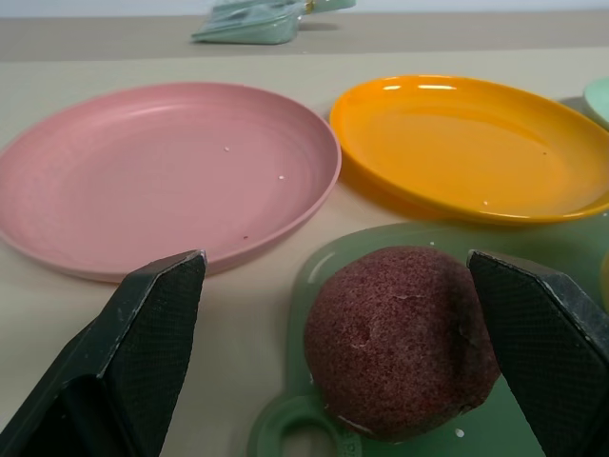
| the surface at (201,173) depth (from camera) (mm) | 235 |
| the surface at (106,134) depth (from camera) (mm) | 260 |
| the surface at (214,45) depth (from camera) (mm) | 441 |
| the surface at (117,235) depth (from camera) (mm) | 193 |
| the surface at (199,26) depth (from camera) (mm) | 499 |
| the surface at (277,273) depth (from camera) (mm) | 179 |
